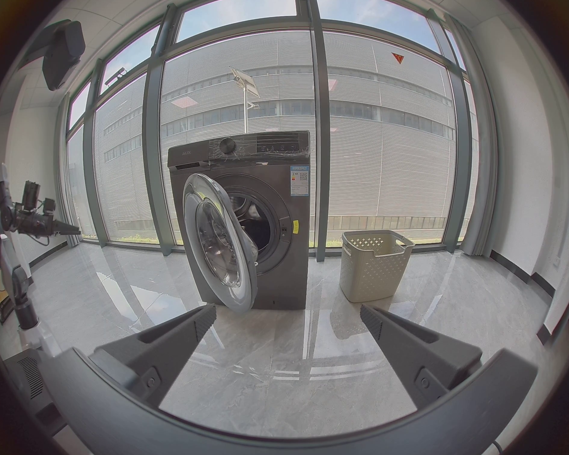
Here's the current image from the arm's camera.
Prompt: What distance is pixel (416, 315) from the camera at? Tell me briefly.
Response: Roughly 0.613 metres.

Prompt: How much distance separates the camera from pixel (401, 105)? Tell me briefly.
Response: Somewhere near 0.863 metres.

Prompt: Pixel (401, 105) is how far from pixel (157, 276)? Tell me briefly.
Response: Just about 2.375 metres.

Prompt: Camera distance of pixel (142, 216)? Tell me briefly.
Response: The camera is 1.348 metres from pixel (142, 216).

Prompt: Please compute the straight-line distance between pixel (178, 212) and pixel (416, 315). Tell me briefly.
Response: Looks like 1.301 metres.

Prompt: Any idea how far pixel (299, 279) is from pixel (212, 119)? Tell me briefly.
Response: It comes to 1.309 metres.

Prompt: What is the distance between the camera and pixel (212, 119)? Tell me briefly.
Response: It's about 1.020 metres away.

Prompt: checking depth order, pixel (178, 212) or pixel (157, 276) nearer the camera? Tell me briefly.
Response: Pixel (178, 212), I think.

